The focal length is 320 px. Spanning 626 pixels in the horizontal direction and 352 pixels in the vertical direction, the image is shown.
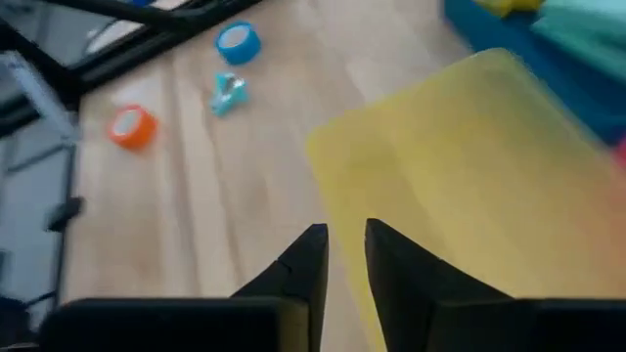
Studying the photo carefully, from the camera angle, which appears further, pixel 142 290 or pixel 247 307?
pixel 142 290

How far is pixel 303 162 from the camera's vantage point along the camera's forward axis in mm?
354

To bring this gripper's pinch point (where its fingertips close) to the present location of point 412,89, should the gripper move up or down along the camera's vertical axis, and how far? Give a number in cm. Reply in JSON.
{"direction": "up", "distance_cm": 9.7}

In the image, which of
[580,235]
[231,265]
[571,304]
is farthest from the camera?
[231,265]

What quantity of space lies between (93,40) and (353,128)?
57.4 cm

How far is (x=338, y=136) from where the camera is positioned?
34.2cm

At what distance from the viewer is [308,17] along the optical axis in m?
0.46

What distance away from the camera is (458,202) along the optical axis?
0.28 m

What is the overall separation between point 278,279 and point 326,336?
23.6 cm

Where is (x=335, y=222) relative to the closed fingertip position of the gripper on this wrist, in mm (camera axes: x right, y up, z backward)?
(11, -24, -203)

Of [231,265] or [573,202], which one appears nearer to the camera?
[573,202]

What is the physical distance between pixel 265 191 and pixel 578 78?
0.33m

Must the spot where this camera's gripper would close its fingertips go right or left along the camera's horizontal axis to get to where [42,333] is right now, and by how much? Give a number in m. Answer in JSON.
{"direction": "left", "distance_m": 0.042}

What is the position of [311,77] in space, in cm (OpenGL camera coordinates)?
(-0.3, 12.9, -40.6)

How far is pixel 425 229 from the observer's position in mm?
284

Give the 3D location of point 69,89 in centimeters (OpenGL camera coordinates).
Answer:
(-41.3, 15.1, -53.1)

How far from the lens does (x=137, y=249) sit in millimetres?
371

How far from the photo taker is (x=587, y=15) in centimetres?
27.8

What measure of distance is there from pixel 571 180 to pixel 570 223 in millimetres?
37

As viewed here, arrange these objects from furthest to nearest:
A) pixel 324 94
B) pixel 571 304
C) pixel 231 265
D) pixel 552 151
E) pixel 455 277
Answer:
pixel 324 94 > pixel 231 265 > pixel 552 151 > pixel 455 277 > pixel 571 304

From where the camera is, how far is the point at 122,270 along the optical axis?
365 millimetres

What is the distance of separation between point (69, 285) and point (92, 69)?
37.1 cm

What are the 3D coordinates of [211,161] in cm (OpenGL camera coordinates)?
(-12.7, 2.1, -39.5)

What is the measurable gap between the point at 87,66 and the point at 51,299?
38.8 cm

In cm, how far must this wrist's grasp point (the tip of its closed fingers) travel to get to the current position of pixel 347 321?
19.2

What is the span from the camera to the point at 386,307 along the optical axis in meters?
0.08
